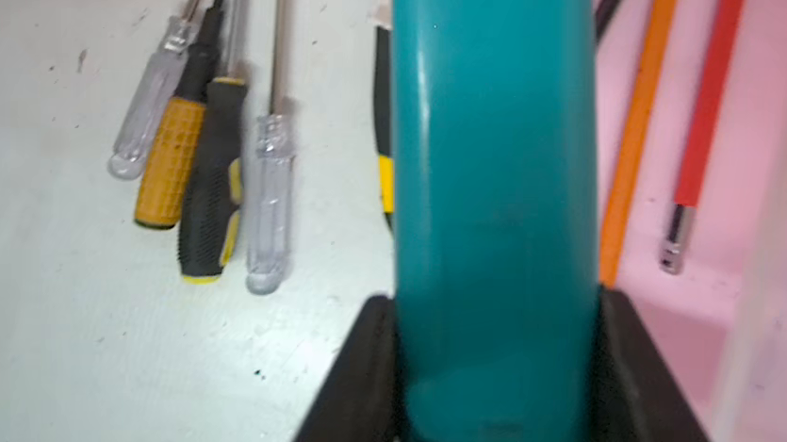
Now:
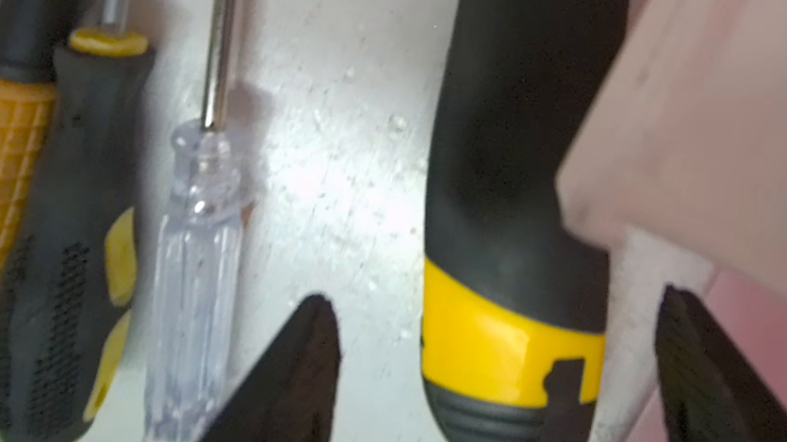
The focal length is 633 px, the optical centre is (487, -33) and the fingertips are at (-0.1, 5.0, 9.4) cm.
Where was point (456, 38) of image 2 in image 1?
[373, 50]
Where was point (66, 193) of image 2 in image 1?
[212, 145]
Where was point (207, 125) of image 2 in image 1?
[271, 113]
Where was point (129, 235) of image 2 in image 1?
[238, 172]
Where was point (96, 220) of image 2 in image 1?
[225, 158]
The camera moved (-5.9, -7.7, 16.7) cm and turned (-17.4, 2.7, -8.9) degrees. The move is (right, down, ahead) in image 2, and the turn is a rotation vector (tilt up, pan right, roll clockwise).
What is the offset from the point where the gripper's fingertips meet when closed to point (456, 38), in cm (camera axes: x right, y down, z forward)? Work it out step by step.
Match in image 1: (373, 50)
Lens distortion: small
Without the rotation = (373, 50) rotated by (17.4, -2.7, 8.9) degrees = (344, -165)
Shift in y = -165 − 38 = -203 px
Pixels from centre = -165 − (-33) = -132 px
Depth = (focal length × move down − pixels from centre × move ahead) / shift = (633 × (-7.7) − (-132) × 16.7) / (-203) = (-4874.1 − (-2204.4)) / (-203) = -2669.7 / (-203) = 13.2 cm
Right of the camera = (x − centre x) × depth / focal length = (456 − 487) × 13.2 / 633 = -0.6 cm
Down from the camera = (y − centre y) × depth / focal length = (38 − (-33)) × 13.2 / 633 = 1.5 cm
Offset = (right, down, depth) − fingertips = (-0.6, 1.5, 13.2) − (-0.1, 5.0, 9.4) = (-0.5, -3.5, 3.8) cm
Would closing now pinch that exact spot? no
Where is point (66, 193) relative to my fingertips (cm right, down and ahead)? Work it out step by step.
Match in image 1: (212, 145)
Lens distortion: small
Without the rotation = (212, 145) rotated by (17.4, -2.7, 8.9) degrees = (175, -96)
Shift in y = -96 − 193 = -289 px
Pixels from centre = -96 − (-33) = -63 px
Depth = (focal length × move down − pixels from centre × move ahead) / shift = (633 × (-7.7) − (-63) × 16.7) / (-289) = (-4874.1 − (-1052.1)) / (-289) = -3822 / (-289) = 13.2 cm
Right of the camera ≈ -8.8 cm
Down from the camera ≈ 4.4 cm
Offset = (right, down, depth) − fingertips = (-8.8, 4.4, 13.2) − (-0.1, 5.0, 9.4) = (-8.7, -0.6, 3.8) cm
Would closing now pinch that exact spot? no
